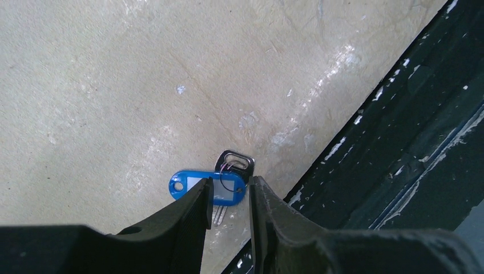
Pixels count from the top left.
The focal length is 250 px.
### Straight-line distance, gripper fingertips to the blue-tagged key at [229, 184]? Round it.
1 cm

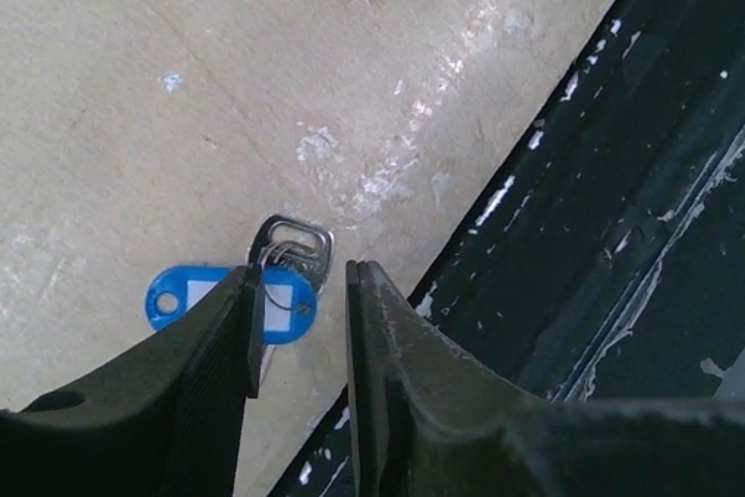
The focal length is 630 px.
### Straight-line distance, gripper fingertips to the blue-tagged key at [183, 285]? Round it.
5 cm

